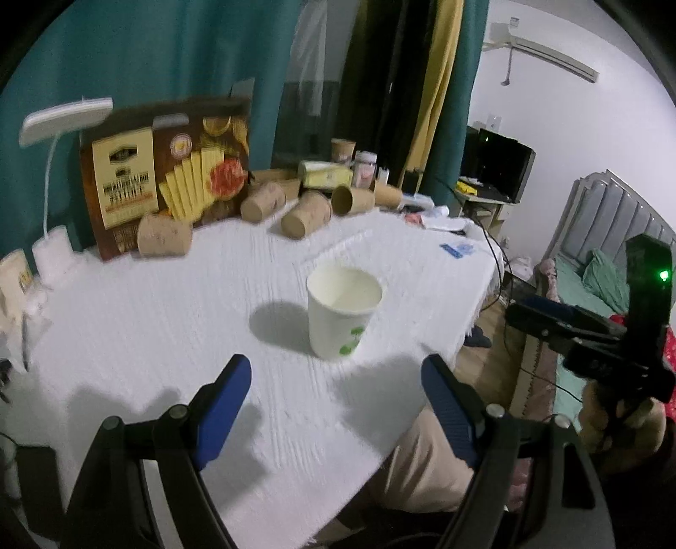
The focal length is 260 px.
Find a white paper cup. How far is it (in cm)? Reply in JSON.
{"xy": [343, 296], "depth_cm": 27.5}
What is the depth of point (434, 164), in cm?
108.1
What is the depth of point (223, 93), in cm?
42.2
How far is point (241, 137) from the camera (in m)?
0.424
